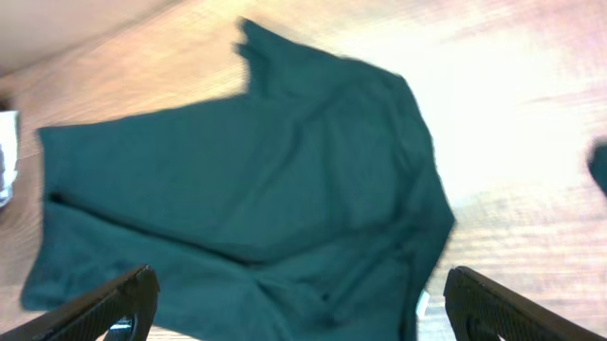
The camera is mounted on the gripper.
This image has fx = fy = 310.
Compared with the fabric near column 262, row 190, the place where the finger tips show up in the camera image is lower.
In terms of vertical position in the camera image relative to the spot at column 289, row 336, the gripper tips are further up.
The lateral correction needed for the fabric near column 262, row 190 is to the left.
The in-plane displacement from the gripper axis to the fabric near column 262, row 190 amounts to 4.9 cm left and 10.9 cm down.
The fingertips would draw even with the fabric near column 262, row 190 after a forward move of 25.9 cm.
